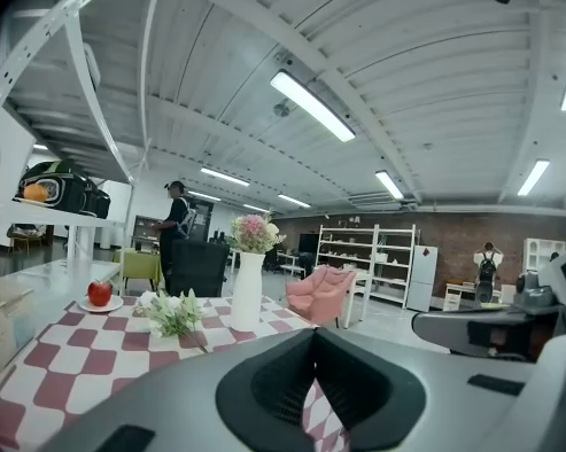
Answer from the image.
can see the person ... YES.
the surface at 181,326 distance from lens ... 0.39 meters.
